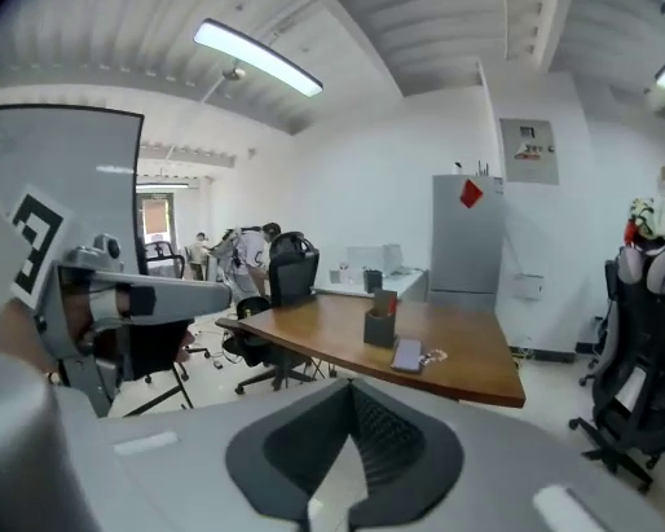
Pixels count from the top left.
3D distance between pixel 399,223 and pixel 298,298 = 140.4 centimeters
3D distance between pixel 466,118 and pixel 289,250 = 210.8 centimeters
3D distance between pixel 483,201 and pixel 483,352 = 115.0 centimeters
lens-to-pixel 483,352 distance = 43.8 centimeters
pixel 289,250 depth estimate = 106.4 centimeters
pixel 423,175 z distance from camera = 177.7 centimeters
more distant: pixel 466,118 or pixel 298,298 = pixel 466,118
